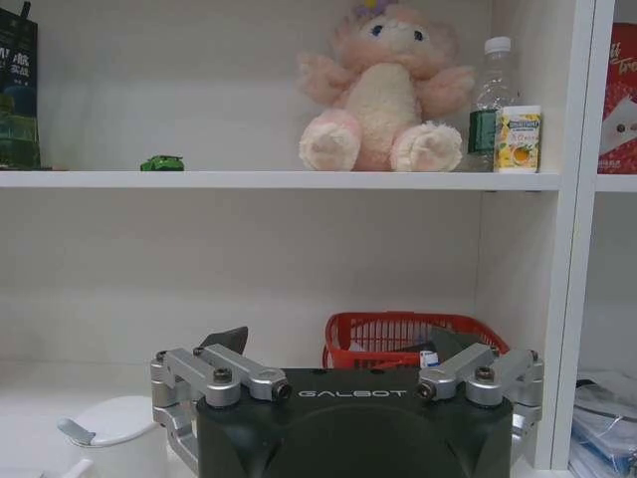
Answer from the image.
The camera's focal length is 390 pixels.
(1) In terms of depth, which comes first from the camera: the spot at (34, 277) or the spot at (360, 36)?
Solution: The spot at (360, 36)
(2) What's farther from the viewpoint: the spot at (303, 357) or the spot at (56, 174)?
Solution: The spot at (303, 357)
(3) Say which is more distant from the camera: the spot at (168, 201) or the spot at (619, 95).
Solution: The spot at (168, 201)
(4) Report the depth value at the spot at (35, 422).
Solution: 555 millimeters
(5) Distance from the spot at (619, 95) to the spot at (35, 422)?
Solution: 959 millimeters
(6) What distance separates the spot at (56, 174) from the spot at (168, 201)?
Solution: 247 millimeters
